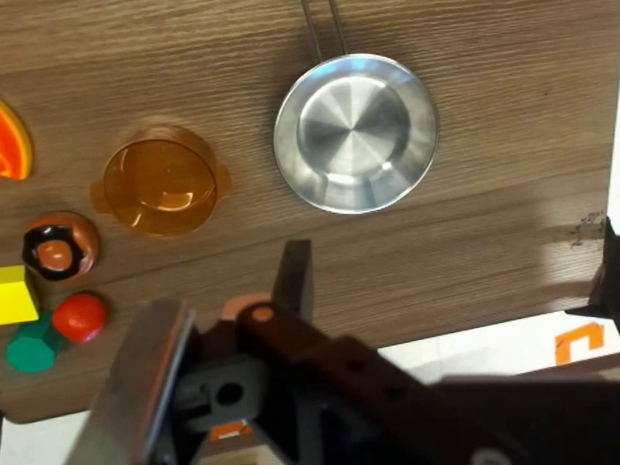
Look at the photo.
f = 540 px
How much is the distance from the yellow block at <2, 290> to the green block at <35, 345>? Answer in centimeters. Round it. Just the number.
6

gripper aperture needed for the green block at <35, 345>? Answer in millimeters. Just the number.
38

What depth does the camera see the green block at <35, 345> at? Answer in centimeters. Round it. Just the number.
47

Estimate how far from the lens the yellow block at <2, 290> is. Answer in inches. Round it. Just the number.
18

